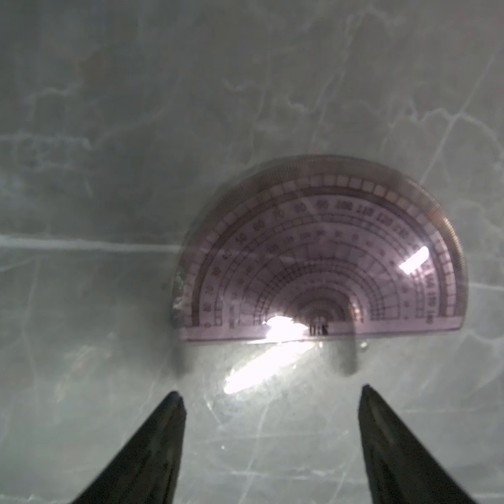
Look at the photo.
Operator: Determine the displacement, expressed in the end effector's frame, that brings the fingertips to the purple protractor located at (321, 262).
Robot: Right: 1.8 centimetres, up: 4.2 centimetres and forward: 1.7 centimetres
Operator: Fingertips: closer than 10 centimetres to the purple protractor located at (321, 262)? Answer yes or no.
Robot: Yes
